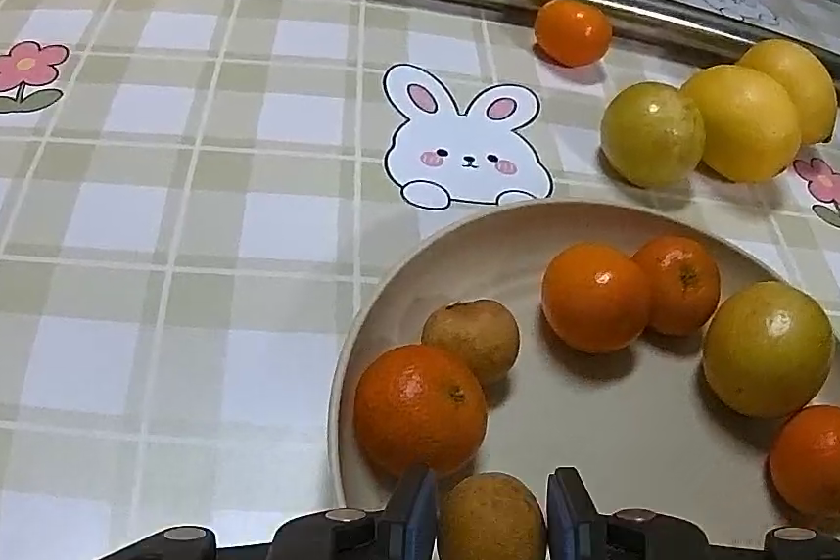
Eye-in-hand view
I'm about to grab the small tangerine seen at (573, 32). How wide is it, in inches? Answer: 1.6 in
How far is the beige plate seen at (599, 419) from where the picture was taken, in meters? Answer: 0.240 m
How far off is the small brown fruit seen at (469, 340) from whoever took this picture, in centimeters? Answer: 21.5 cm
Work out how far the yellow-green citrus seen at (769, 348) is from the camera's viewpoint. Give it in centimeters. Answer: 22.8 cm
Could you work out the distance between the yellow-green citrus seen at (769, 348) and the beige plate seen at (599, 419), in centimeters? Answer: 6.1 cm
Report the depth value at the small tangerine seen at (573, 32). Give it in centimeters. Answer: 35.5 cm
